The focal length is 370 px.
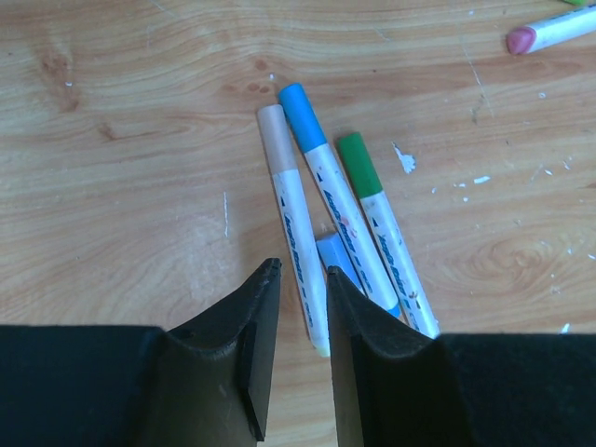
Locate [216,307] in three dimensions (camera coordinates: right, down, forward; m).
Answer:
(-0.023, 0.021, 0.095)

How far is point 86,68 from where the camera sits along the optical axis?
165mm

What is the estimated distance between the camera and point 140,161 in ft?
0.562

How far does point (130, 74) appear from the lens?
167mm

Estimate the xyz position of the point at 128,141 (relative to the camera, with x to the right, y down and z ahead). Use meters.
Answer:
(-0.082, -0.040, 0.170)

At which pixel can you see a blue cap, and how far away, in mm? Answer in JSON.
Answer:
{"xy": [300, 107], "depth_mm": 166}

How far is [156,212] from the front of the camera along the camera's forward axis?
17.4 cm

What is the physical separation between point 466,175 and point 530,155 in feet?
0.122

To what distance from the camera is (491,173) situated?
7.43 inches

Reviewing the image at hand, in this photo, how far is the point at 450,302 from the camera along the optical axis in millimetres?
193

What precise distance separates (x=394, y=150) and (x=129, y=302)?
151 millimetres

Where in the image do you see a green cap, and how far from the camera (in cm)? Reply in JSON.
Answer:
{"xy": [358, 163], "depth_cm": 17.3}

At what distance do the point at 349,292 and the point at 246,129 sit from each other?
0.103 metres

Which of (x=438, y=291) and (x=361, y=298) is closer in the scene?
(x=361, y=298)

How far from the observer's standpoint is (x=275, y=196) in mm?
179

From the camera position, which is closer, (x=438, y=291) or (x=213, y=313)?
(x=213, y=313)

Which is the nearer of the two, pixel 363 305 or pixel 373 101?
pixel 363 305

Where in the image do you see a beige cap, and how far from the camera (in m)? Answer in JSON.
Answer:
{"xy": [273, 132], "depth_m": 0.168}

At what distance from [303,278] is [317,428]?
8.5 centimetres

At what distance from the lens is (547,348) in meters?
0.033

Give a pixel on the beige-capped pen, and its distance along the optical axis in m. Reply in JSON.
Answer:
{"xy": [303, 251], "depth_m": 0.173}
